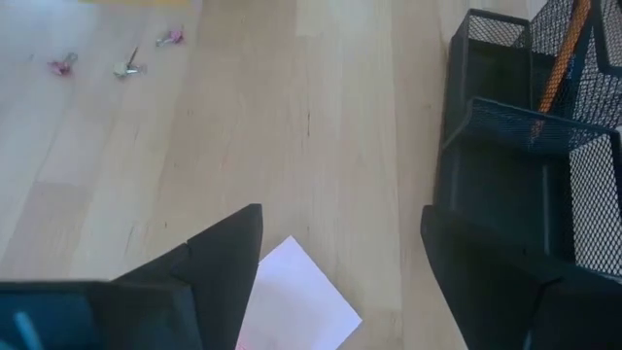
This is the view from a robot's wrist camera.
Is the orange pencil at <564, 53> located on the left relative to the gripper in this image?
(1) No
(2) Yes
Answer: 1
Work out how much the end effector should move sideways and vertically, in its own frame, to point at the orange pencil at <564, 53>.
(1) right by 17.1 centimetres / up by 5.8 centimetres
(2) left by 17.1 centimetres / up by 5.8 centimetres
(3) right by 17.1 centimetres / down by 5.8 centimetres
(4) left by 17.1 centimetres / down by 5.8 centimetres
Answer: 1
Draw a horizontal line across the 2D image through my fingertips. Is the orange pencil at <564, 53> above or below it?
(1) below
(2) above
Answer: 2
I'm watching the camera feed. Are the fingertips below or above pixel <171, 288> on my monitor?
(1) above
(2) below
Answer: 1
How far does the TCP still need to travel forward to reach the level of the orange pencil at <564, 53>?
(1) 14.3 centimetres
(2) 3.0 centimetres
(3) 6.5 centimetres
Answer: 1
